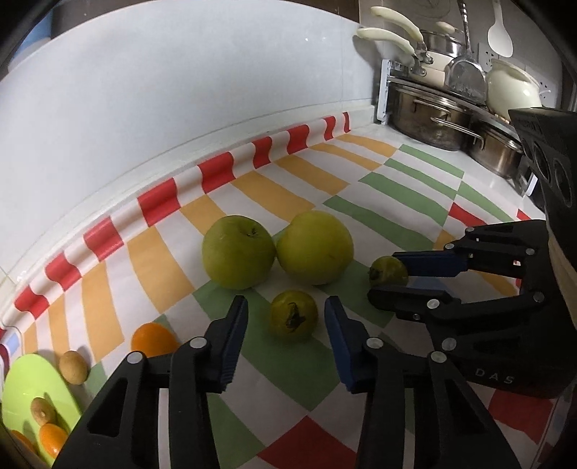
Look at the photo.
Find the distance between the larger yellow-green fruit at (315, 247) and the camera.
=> 12.8 cm
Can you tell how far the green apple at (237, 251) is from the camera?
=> 12.9 cm
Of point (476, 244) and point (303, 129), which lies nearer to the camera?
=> Point (476, 244)
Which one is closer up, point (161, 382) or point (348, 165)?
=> Point (161, 382)
